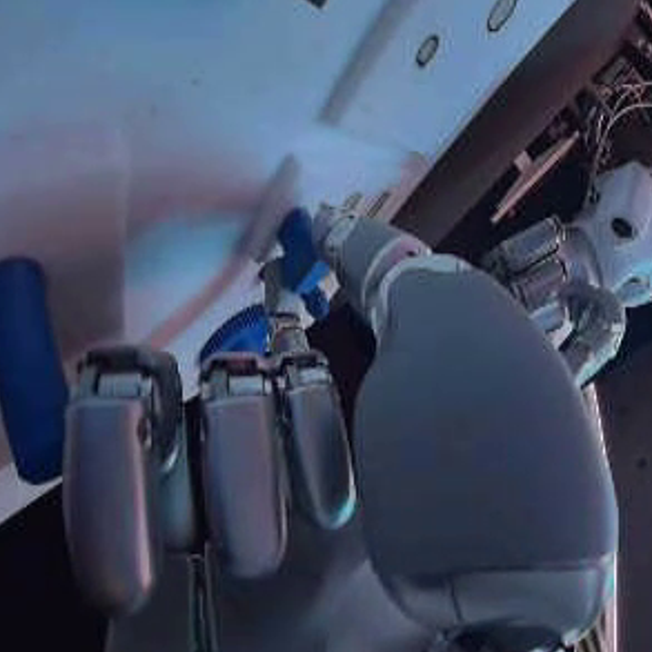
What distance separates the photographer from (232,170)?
96mm

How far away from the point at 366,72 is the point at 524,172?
147.5 cm

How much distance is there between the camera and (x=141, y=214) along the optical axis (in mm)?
79

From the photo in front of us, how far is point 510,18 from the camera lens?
0.335 feet

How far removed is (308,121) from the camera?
101 mm

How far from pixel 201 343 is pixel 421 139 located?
17.2 centimetres

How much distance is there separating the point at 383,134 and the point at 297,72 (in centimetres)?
6.3

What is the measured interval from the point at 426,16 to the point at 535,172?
4.719 feet

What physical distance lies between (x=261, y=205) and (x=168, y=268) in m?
0.043

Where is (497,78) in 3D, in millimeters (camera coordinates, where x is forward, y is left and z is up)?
(153, -111, 134)

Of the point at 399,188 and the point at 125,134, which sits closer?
the point at 125,134

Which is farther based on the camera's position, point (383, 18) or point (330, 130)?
point (330, 130)

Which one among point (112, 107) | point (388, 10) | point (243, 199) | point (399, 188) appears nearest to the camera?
point (112, 107)

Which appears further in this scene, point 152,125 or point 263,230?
point 263,230

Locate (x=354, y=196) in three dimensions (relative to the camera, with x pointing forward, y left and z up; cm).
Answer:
(16.6, -1.6, 6.0)

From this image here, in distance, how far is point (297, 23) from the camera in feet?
0.220

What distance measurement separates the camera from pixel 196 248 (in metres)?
0.112

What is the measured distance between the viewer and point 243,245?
0.137 meters

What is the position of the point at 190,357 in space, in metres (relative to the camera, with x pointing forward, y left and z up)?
(0.186, 0.089, -0.016)

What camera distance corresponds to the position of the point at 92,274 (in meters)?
0.077

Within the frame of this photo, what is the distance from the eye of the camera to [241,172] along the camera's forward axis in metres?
0.100

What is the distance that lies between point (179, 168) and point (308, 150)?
0.054m

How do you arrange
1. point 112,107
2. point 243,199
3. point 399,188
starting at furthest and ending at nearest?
point 399,188 → point 243,199 → point 112,107
